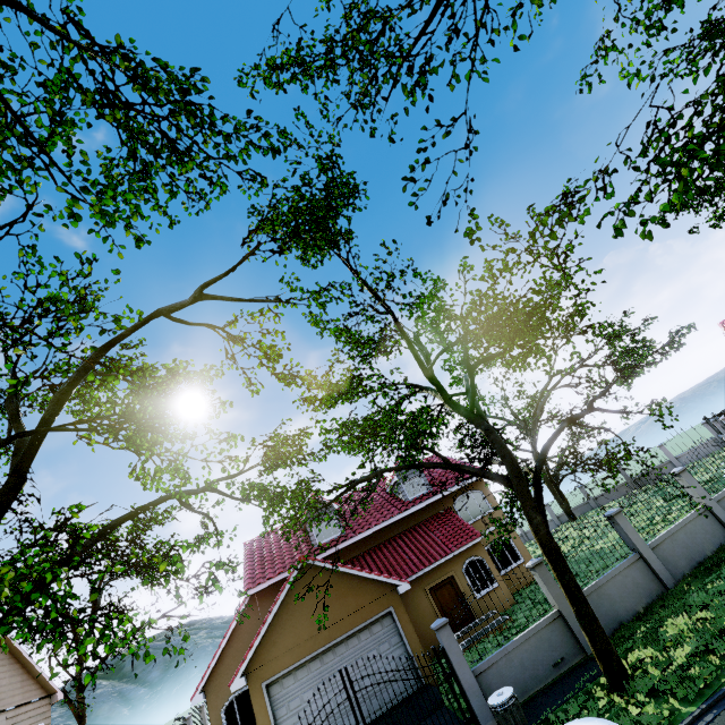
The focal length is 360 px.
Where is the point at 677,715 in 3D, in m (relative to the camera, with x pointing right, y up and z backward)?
(5.89, -6.59, -6.77)

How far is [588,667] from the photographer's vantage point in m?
9.73

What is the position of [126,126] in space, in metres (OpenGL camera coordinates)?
(-4.31, 4.31, -6.61)

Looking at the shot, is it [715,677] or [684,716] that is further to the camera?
[715,677]

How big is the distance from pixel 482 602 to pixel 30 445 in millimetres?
19329

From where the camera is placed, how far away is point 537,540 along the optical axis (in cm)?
962

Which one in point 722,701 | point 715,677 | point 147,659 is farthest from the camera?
point 715,677

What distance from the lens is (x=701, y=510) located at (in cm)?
1317

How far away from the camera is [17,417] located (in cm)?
943

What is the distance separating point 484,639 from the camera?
15242mm

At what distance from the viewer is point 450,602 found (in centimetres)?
1783

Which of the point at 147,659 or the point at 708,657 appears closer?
the point at 147,659

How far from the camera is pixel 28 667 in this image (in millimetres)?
16781

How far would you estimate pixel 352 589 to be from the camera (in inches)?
564

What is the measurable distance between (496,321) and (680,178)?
6938 mm

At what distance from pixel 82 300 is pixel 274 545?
19623 mm

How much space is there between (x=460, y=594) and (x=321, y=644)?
8053 mm

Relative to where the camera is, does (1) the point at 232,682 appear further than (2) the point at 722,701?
Yes

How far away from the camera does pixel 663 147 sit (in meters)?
4.95

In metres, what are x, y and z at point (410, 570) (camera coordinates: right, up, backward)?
(2.44, -10.52, -18.34)

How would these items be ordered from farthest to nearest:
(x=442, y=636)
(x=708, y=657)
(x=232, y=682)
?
(x=232, y=682), (x=442, y=636), (x=708, y=657)

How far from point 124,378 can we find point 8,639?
15.4 metres

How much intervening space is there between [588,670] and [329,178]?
49.7ft
